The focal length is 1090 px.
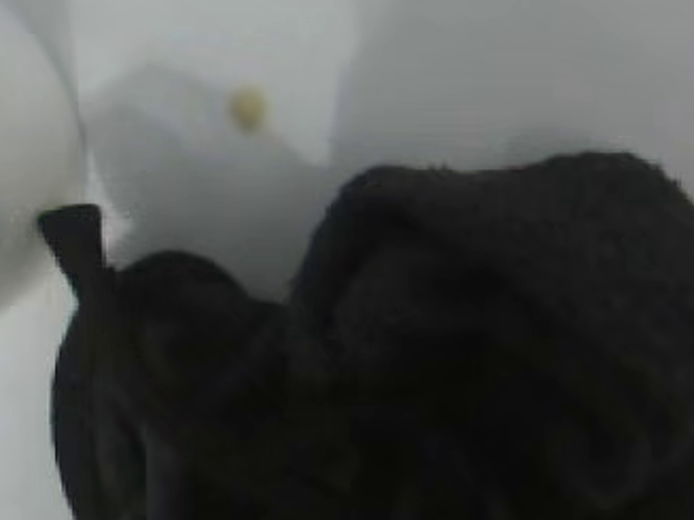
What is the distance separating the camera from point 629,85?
4.85 inches

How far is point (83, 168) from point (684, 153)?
0.08 m

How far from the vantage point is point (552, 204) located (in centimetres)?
11.9

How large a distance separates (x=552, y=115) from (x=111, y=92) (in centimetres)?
5.9

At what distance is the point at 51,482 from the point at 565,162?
0.09 meters

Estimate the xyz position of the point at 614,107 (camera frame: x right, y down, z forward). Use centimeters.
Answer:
(3.1, -1.8, 12.4)

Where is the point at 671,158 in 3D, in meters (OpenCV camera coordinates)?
(0.038, -0.012, 0.124)

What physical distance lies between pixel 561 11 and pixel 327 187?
3.7cm

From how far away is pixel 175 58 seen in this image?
0.14 m

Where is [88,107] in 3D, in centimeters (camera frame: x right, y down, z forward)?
(-3.4, -2.0, 14.8)

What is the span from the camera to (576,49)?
0.408ft

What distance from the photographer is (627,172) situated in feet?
0.40

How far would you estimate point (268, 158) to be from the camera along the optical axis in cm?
14.1

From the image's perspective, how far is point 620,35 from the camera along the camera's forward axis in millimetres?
122

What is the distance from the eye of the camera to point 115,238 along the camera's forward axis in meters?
0.15

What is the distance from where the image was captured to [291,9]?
13.5cm
